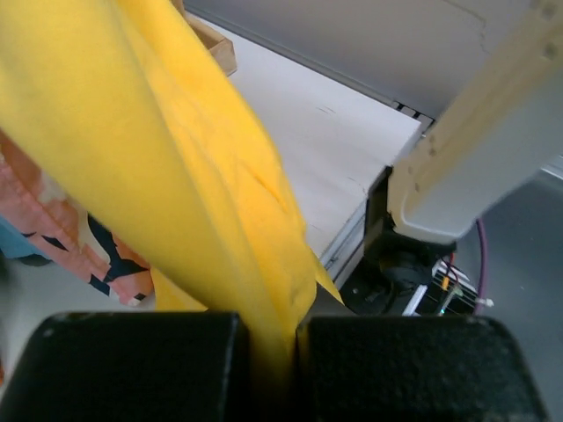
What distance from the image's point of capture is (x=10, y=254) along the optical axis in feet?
1.222

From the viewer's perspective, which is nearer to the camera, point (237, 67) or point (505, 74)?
point (505, 74)

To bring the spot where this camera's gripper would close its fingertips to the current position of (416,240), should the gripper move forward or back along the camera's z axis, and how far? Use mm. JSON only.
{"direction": "forward", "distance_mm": 121}

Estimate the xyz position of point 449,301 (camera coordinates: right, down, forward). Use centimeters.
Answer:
(18.8, 10.6, 38.3)

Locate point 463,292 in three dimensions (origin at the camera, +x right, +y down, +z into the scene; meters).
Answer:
(0.207, 0.096, 0.389)

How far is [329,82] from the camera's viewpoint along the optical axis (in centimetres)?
56.4

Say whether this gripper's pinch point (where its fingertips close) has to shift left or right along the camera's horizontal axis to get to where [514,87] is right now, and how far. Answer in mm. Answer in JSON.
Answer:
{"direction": "right", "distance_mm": 111}

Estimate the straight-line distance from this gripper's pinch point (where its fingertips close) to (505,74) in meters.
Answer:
0.140

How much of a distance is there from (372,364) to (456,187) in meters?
0.213

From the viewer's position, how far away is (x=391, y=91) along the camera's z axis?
582 mm

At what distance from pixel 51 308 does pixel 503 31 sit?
2.105 feet

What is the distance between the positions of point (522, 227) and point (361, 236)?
204mm

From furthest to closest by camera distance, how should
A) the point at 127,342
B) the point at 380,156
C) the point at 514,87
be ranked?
1. the point at 380,156
2. the point at 514,87
3. the point at 127,342

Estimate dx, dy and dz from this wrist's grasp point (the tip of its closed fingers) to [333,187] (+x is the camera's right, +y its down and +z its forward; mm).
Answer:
(69, -47, 312)

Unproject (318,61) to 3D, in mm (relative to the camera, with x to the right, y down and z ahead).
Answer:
(63, -263, 607)

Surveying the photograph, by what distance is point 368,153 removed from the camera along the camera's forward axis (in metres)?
0.489

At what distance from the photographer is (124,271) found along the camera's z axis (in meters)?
0.330

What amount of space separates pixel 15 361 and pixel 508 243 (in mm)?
576

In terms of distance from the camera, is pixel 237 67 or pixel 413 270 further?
pixel 237 67

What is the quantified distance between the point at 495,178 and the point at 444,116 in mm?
50

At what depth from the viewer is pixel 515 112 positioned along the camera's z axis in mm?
163

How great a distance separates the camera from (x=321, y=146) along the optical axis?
1.627ft

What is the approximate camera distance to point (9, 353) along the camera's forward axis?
0.360 m

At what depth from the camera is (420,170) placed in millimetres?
237

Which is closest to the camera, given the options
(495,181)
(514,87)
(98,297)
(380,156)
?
(514,87)

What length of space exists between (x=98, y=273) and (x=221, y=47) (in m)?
0.384

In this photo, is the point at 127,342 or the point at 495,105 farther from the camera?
the point at 495,105
